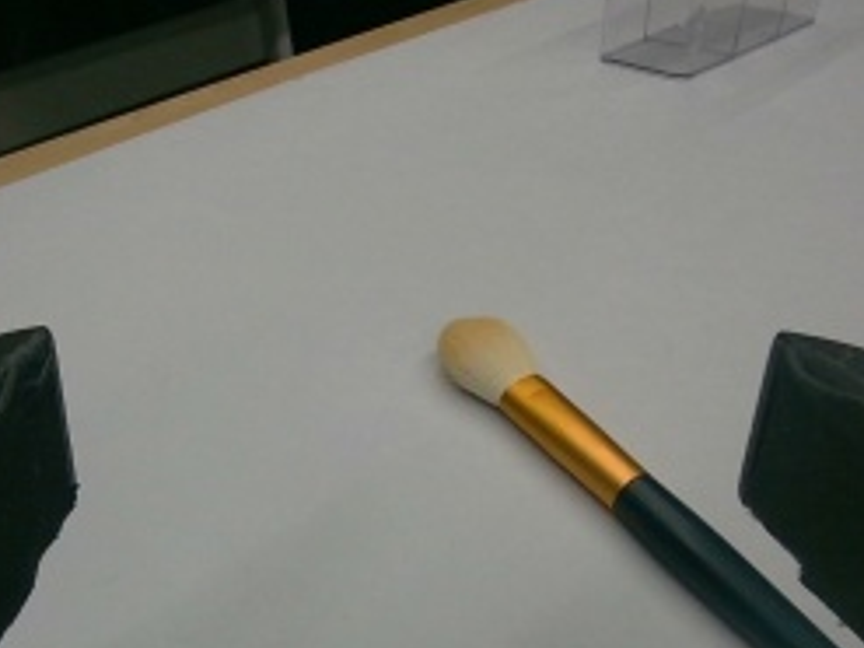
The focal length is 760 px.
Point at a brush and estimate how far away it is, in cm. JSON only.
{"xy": [487, 362], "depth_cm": 22.2}
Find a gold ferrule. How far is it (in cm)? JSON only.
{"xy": [540, 408], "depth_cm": 20.6}
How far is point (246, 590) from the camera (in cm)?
18.4
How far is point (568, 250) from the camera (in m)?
0.286
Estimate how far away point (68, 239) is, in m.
0.335
